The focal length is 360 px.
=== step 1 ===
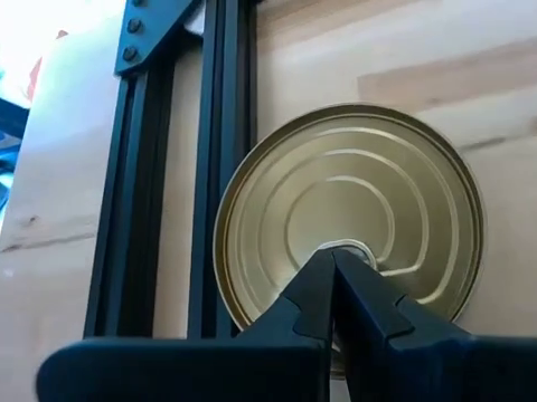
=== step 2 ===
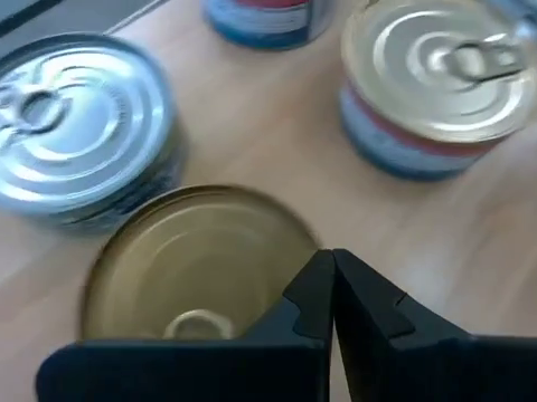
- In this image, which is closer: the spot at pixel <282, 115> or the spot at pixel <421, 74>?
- The spot at pixel <421, 74>
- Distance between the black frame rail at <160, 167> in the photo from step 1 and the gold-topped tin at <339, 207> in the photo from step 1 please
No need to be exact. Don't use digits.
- Four inches
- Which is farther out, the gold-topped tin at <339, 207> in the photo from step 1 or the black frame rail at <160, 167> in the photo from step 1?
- The black frame rail
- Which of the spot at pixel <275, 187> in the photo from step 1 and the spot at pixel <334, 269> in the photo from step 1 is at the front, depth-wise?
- The spot at pixel <334, 269> in the photo from step 1
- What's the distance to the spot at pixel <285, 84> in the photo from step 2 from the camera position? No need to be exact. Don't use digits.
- Ten inches
